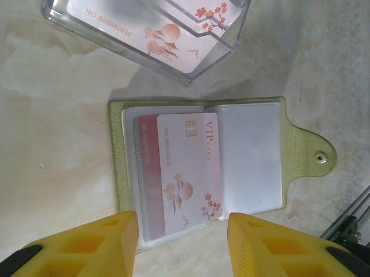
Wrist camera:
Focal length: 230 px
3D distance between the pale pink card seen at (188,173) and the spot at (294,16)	254 millimeters
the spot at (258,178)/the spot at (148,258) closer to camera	The spot at (148,258)
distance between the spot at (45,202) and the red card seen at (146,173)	60 millimeters
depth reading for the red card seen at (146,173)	151 millimeters
